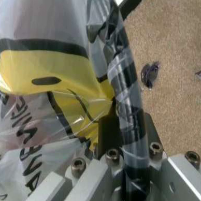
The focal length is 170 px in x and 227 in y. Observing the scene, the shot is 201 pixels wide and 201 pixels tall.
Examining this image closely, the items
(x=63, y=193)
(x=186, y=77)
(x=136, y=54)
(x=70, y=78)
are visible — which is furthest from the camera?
(x=136, y=54)

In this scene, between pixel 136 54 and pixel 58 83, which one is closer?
pixel 58 83

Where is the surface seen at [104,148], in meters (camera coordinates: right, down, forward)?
(0.003, 0.022, 0.099)

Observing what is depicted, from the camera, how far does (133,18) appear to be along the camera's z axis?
55.8 cm

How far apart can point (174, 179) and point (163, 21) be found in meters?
0.496

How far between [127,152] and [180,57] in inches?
17.25

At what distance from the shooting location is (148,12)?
535mm

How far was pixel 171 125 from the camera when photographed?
0.432 metres

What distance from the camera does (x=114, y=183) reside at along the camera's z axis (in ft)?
0.285

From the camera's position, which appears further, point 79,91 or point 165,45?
point 165,45

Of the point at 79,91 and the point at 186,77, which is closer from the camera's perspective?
the point at 79,91

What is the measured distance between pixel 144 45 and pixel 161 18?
7.7cm

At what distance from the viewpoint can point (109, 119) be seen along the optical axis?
0.124 m

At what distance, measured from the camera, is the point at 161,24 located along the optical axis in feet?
1.646

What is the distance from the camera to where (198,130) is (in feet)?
1.301

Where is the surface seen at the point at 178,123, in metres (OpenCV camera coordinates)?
(0.200, 0.044, 0.423)

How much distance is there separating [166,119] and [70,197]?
1.377ft

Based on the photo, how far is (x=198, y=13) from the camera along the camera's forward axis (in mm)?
451

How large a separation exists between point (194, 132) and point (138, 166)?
1.261 feet

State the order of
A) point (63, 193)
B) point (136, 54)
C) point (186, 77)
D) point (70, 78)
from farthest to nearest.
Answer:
point (136, 54) > point (186, 77) > point (70, 78) > point (63, 193)

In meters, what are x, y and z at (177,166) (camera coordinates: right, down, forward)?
(0.036, 0.023, 0.076)

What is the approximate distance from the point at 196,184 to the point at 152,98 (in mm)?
421

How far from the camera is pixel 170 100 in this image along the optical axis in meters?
0.446
